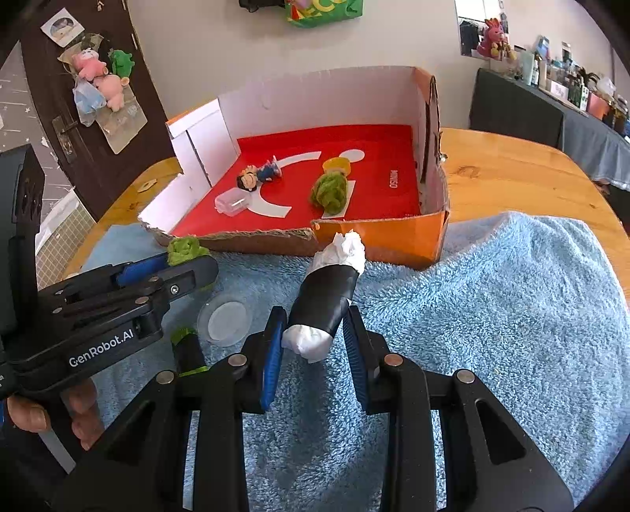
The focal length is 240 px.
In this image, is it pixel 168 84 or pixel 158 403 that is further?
pixel 168 84

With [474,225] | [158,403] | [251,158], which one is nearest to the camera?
[158,403]

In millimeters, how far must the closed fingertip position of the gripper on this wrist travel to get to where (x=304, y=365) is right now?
30

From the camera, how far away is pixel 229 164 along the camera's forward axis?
1.098ft

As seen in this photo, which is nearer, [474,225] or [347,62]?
[474,225]

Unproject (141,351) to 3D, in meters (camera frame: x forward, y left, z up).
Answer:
(0.154, 0.144, -0.084)

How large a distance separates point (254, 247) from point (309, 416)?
0.373 ft

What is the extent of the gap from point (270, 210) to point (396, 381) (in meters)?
0.195

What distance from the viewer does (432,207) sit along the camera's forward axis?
0.159m

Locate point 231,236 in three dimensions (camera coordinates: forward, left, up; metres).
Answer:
(0.148, 0.052, 0.010)

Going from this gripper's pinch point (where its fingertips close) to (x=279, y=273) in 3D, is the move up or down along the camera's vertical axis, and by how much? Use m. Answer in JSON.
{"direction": "up", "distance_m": 0.021}

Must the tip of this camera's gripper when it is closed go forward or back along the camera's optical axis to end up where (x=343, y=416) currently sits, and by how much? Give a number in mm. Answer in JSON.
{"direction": "back", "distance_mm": 25}

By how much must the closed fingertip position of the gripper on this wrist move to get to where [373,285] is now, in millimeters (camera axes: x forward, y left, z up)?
(15, -36, 16)

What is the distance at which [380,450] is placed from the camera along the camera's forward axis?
8.6cm

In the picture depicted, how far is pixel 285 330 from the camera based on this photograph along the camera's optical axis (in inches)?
4.10

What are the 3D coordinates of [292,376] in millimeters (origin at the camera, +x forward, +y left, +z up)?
(127, 12, -72)

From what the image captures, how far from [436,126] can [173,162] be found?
531 mm

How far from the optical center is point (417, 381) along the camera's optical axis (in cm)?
6.3

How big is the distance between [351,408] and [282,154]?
309mm

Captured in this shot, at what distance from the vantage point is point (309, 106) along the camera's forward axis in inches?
10.88

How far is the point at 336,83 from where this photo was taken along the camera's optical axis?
245mm

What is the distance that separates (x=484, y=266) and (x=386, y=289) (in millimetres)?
79

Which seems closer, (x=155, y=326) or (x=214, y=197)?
(x=155, y=326)

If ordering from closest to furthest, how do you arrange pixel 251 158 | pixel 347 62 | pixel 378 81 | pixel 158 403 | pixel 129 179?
1. pixel 158 403
2. pixel 378 81
3. pixel 251 158
4. pixel 347 62
5. pixel 129 179

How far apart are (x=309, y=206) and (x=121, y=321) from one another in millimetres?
185

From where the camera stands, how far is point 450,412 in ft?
0.186

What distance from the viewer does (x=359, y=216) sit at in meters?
0.198
